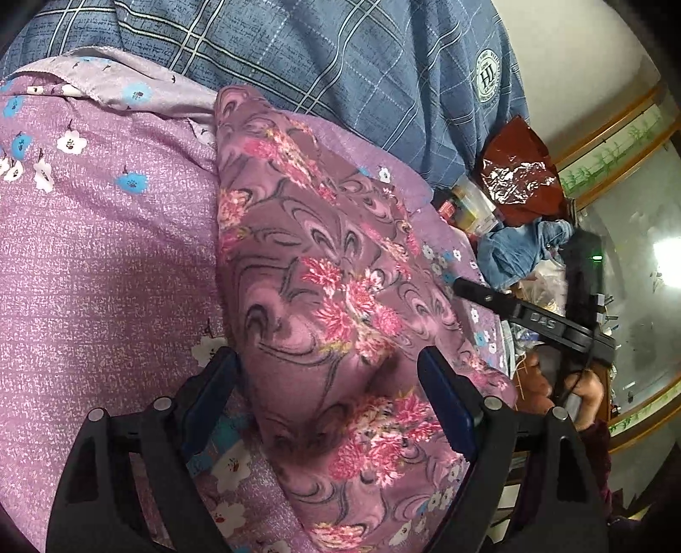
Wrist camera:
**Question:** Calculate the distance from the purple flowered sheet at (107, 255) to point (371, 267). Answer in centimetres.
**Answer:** 15.2 cm.

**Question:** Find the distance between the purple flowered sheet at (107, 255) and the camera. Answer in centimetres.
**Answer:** 9.4 cm.

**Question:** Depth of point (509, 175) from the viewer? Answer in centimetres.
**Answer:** 47.9 cm.

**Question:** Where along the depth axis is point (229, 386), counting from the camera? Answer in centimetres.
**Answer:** 9.5 cm.

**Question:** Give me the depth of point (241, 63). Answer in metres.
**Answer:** 0.173 m.

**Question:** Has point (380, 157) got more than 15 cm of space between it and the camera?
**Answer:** Yes.

